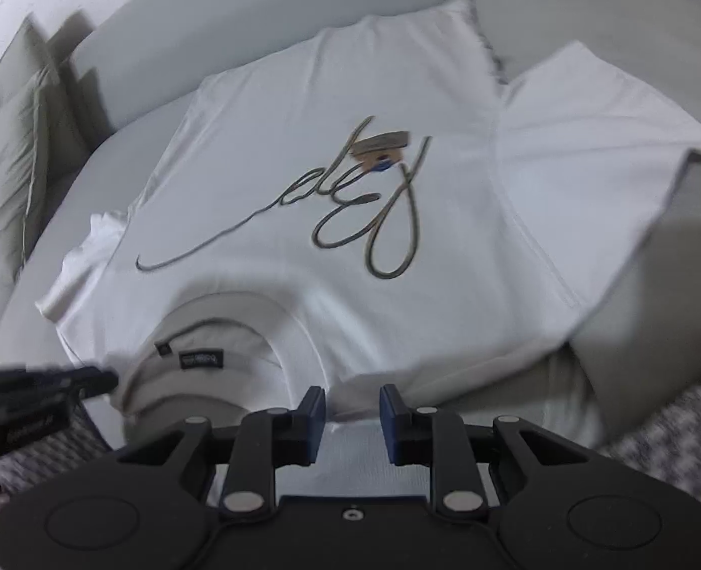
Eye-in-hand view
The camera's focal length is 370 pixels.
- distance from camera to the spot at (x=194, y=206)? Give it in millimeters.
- 338 mm
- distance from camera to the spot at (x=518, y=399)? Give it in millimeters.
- 148 mm
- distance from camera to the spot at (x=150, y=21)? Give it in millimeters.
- 535 mm
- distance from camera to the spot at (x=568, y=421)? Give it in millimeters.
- 139 mm
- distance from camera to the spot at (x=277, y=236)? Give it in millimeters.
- 256 mm
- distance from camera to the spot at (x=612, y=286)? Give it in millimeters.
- 148 mm
